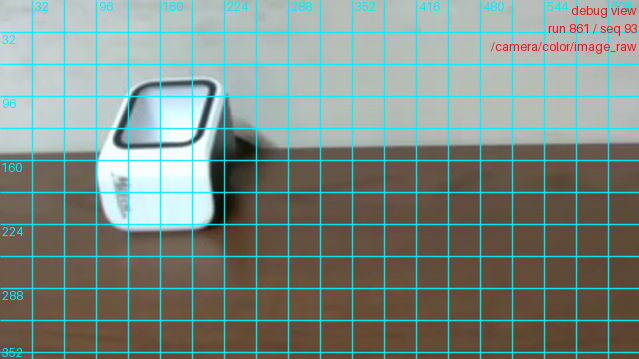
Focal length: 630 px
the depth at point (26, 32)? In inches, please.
Somewhere near 24.2 inches.
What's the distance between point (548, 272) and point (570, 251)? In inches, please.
About 1.2 inches, straight-line.
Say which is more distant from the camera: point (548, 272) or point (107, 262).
Point (107, 262) is more distant.
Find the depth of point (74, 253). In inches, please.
About 19.0 inches from the camera.
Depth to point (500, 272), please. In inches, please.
It's 15.9 inches away.
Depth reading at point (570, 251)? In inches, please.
Point (570, 251) sits about 16.3 inches away.
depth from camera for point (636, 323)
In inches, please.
It's 13.5 inches away.
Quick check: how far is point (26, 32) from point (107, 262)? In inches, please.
10.5 inches
